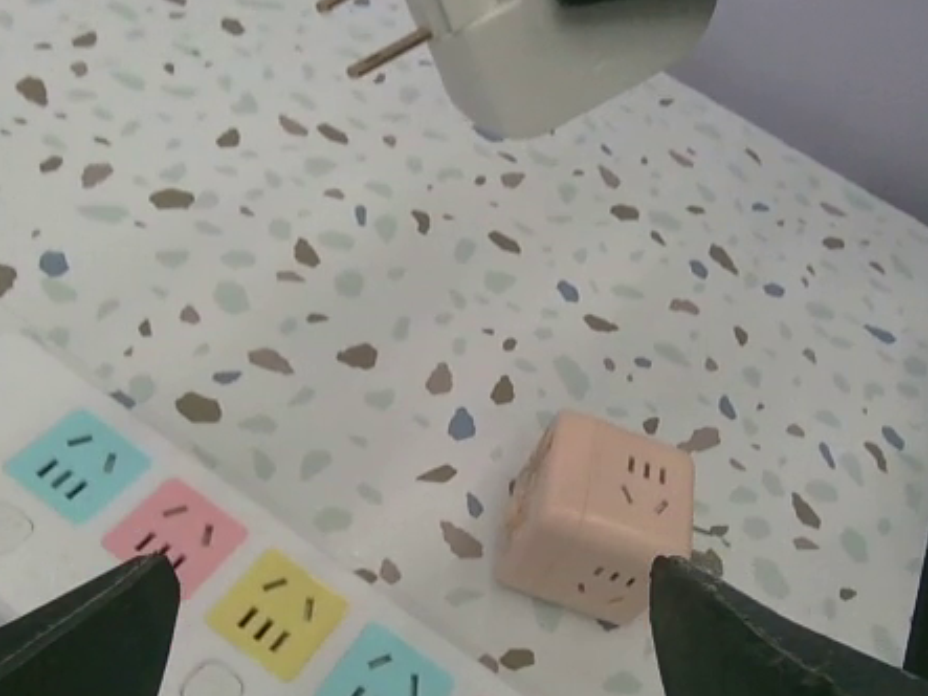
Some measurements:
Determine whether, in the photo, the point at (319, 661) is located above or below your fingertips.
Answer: The point at (319, 661) appears below the fingertips in the photo.
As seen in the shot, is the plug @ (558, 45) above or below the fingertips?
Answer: The plug @ (558, 45) appears above the fingertips in the shot.
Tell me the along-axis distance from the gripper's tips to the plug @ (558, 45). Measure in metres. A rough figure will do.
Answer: Estimated 0.08 m.
